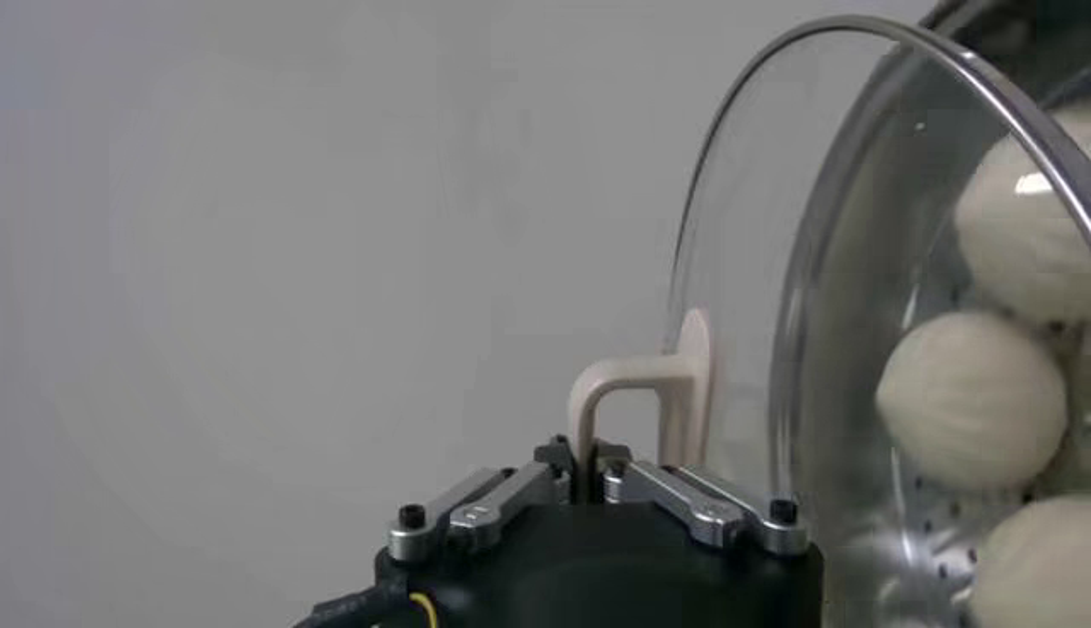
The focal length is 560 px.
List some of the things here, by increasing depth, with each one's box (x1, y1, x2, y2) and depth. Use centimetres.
1. white steamed bun: [955, 106, 1091, 323], 19.6 cm
2. white steamed bun: [876, 312, 1067, 490], 22.5 cm

